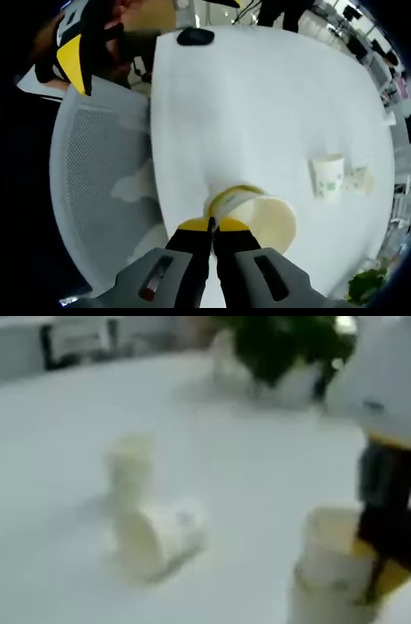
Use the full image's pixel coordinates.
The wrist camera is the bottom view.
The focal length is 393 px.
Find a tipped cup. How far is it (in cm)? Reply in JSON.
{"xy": [164, 536], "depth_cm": 46.2}
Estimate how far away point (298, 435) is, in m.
1.017
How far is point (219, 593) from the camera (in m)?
0.494
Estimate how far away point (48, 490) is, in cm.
67.3
